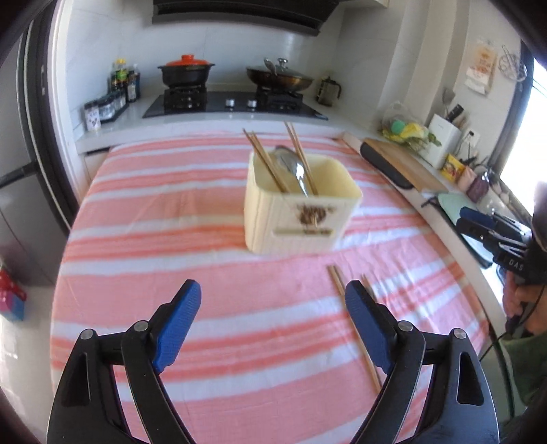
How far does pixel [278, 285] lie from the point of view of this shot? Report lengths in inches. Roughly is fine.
I'd estimate 12 in.
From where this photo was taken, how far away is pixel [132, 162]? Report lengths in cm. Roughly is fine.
Close to 46 cm.
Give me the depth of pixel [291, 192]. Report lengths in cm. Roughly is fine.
I'd estimate 35 cm.
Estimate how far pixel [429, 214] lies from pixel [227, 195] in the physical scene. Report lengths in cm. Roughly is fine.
I get 54 cm.
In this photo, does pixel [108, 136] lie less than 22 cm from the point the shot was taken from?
no
